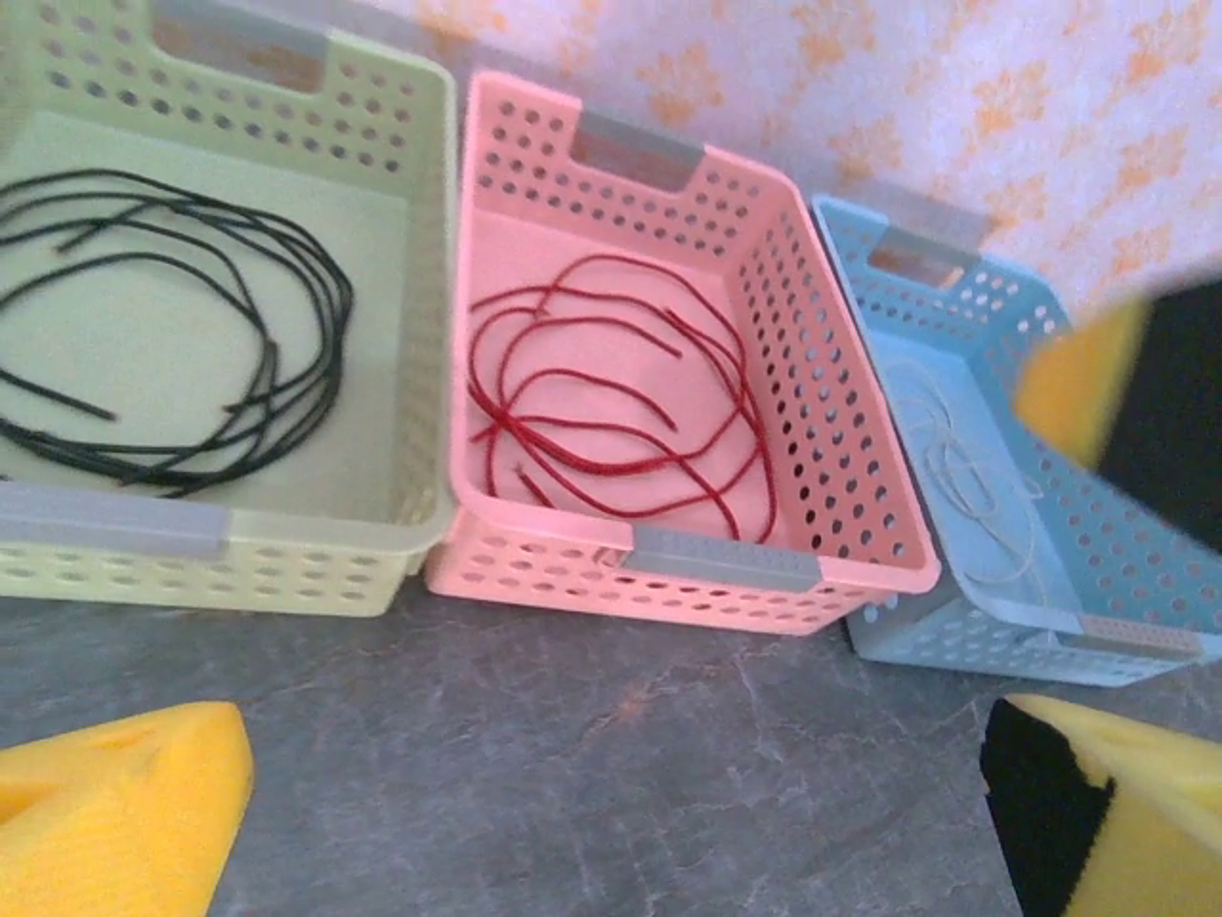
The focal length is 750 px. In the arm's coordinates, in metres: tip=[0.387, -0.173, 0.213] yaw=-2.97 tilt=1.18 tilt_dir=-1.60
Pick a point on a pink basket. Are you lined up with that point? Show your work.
Pink basket: pixel (558, 190)
Spot straight below the gripper: below the picture
Error right in the picture ≈ 0.037 m
Error up in the picture ≈ 0.389 m
Picture right, in the arm's axes = (cos(yaw), sin(yaw)) = (cos(-2.97), sin(-2.97)) = (-0.985, -0.171)
Picture up, in the arm's axes = (-sin(yaw), cos(yaw)) = (0.171, -0.985)
Move = error right * picture right + error up * picture up = 0.037 * (-0.985, -0.171) + 0.389 * (0.171, -0.985) = (0.030, -0.389) m
Target = tip + move = (0.387, -0.173) + (0.030, -0.389) = (0.417, -0.562) m
Length of the move = sqrt(0.030^2 + (-0.389)^2) = 0.390 m
Lined up (within 0.02 m)? 0.390 >= 0.02, so no
